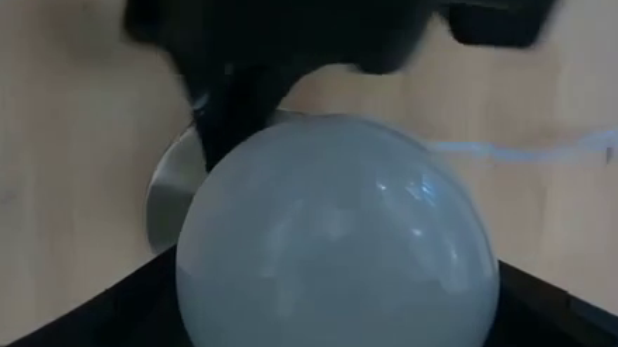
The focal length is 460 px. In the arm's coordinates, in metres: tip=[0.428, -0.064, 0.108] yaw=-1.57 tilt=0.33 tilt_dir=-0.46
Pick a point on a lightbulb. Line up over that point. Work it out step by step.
Lightbulb: pixel (336, 266)
Where the gripper would land: (318, 248)
Error right in the image ~ -0.006 m (measured in the arm's xy plane; from this camera angle, the point appears right of the landing spot)
Error up in the image ~ 0.006 m (measured in the arm's xy plane; from this camera angle, the point appears below the landing spot)
Image right, in the arm's axes = (cos(yaw), sin(yaw)) = (cos(-1.57), sin(-1.57)) = (0.001, -1.000)
Image up, in the arm's axes = (-sin(yaw), cos(yaw)) = (1.000, 0.001)
Move = error right * image right + error up * image up = -0.006 * (0.001, -1.000) + 0.006 * (1.000, 0.001) = (0.006, 0.006) m
Goal = tip + move = (0.428, -0.064) + (0.006, 0.006) = (0.434, -0.058) m
Length of the move = sqrt(0.006**2 + 0.006**2) = 0.008 m
Lined up already (within 0.02 m)? 0.008 < 0.02, so yes
